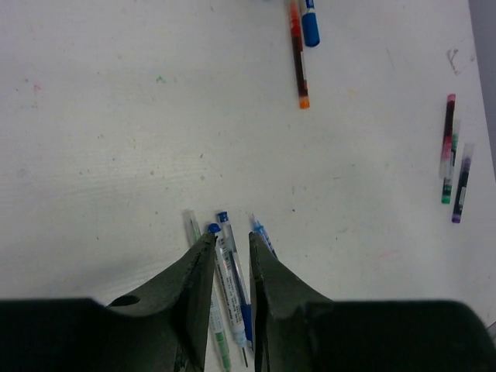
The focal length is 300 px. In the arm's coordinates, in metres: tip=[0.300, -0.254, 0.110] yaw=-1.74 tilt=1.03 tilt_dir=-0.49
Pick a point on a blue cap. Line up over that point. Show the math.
Blue cap: at (308, 19)
Going straight down, the gripper lands at: (177, 231)
Error right in the picture ≈ 0.129 m
Error up in the picture ≈ 0.220 m
Picture right, in the arm's axes = (cos(yaw), sin(yaw)) = (cos(-1.74), sin(-1.74)) = (-0.168, -0.986)
Picture up, in the arm's axes = (-sin(yaw), cos(yaw)) = (0.986, -0.168)
Move = error right · picture right + error up · picture up = 0.129 · (-0.168, -0.986) + 0.220 · (0.986, -0.168) = (0.195, -0.164) m
Goal = tip + move = (0.300, -0.254) + (0.195, -0.164) = (0.495, -0.418) m
Length of the move = √(0.195² + (-0.164)²) = 0.255 m
Lined up before the move (within 0.02 m)? 0.255 ≥ 0.02, so no
